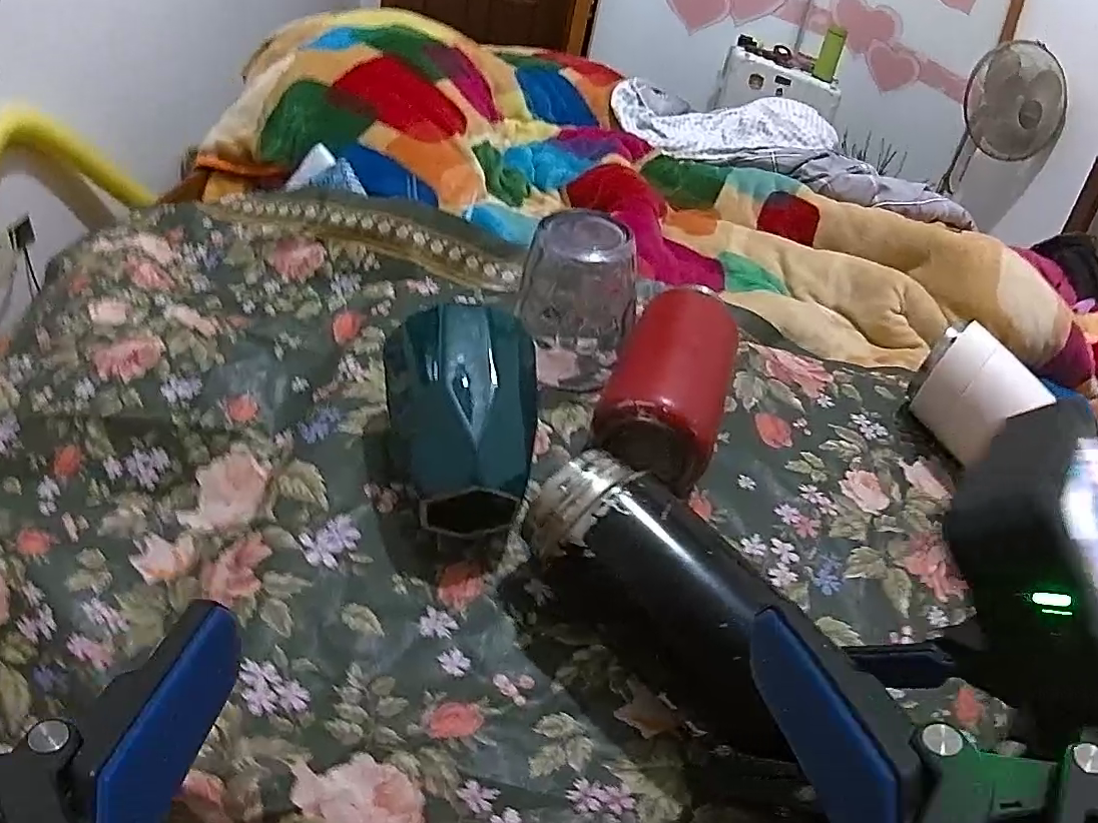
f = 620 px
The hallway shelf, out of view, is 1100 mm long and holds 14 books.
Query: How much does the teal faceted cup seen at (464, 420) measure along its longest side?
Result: That's around 10.5 cm.
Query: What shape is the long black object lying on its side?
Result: A long cylinder
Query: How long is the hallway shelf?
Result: 1100 mm
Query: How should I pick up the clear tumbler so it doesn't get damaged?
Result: Gently, around its sides
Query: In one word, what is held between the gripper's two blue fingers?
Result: Nothing
